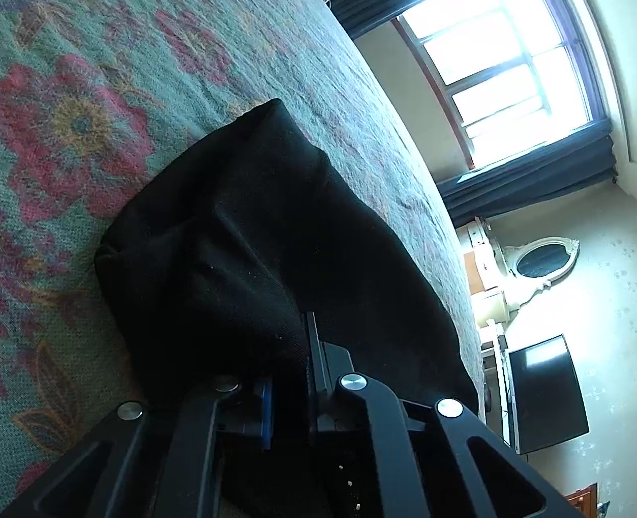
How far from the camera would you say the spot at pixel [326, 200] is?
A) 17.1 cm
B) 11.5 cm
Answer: A) 17.1 cm
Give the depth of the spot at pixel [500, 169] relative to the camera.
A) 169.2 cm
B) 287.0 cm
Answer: B) 287.0 cm
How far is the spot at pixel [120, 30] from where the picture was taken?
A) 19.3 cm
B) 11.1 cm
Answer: B) 11.1 cm
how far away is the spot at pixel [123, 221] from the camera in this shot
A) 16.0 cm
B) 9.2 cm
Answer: B) 9.2 cm
